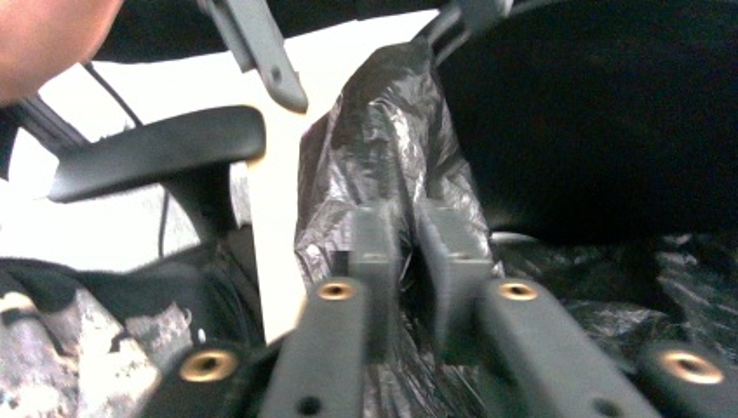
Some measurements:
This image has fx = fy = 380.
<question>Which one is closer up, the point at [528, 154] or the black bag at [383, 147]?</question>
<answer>black bag at [383, 147]</answer>
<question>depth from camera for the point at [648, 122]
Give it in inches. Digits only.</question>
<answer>8.9</answer>
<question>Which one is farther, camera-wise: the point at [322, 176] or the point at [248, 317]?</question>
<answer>point at [248, 317]</answer>
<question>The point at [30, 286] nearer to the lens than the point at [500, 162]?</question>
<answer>no</answer>
